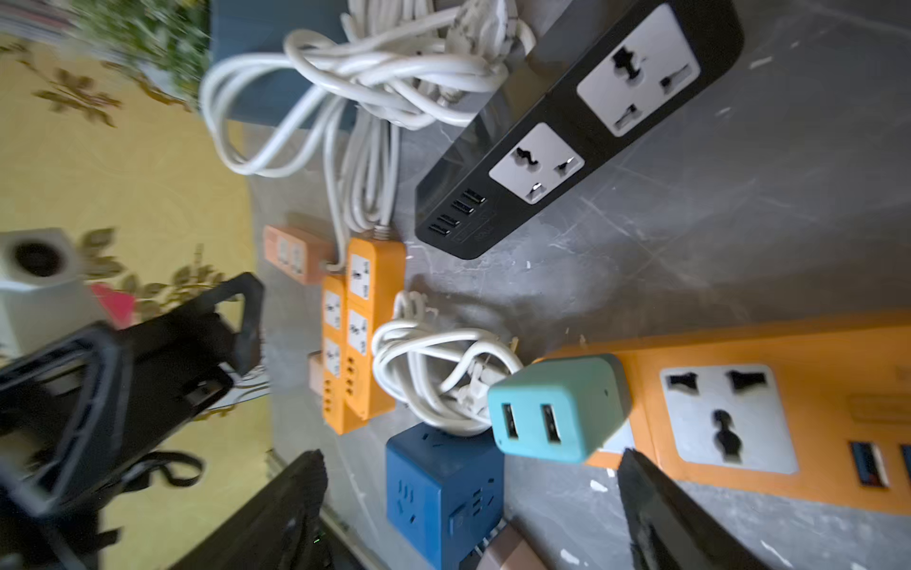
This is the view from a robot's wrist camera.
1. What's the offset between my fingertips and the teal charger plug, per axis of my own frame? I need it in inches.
right 1.3 in / up 0.2 in / forward 0.8 in
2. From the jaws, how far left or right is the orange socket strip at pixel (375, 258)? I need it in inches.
left 3.1 in
